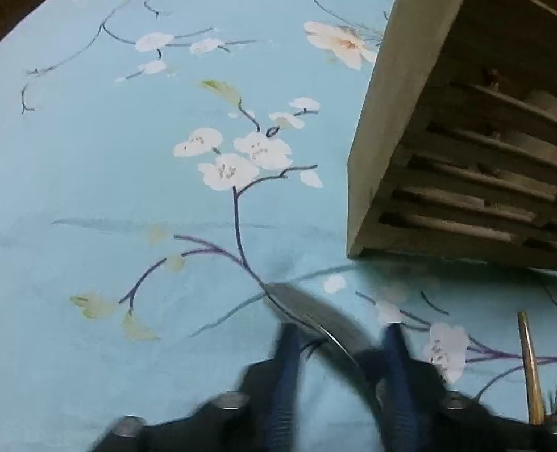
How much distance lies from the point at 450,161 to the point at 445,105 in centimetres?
2.2

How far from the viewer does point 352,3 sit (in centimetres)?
27.8

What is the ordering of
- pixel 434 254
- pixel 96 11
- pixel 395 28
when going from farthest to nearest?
pixel 96 11
pixel 434 254
pixel 395 28

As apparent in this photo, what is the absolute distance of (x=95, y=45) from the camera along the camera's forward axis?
0.217 meters

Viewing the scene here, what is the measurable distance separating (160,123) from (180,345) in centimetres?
11.4

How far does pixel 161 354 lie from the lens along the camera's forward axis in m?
0.121

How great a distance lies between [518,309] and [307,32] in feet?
0.751

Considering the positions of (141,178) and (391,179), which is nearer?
(391,179)

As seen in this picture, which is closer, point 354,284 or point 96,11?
point 354,284

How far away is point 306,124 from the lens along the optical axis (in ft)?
0.613

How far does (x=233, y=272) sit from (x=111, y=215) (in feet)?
0.204

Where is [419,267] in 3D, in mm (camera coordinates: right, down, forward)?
(61, 18, 148)

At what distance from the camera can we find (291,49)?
226 mm

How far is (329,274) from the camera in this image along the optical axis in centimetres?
14.3

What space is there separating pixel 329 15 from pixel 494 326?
0.848 feet

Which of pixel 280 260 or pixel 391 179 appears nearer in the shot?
pixel 391 179

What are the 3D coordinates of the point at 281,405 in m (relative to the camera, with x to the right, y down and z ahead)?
(-0.001, 0.046, 0.085)

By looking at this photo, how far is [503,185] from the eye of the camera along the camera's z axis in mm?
106

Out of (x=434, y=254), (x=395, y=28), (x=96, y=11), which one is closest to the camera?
(x=395, y=28)

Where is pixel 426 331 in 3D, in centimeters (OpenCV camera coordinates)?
(5.9, 4.3, 13.2)

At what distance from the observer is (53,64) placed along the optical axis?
202 millimetres

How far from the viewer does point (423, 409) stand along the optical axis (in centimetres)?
7.3

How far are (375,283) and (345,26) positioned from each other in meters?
0.212
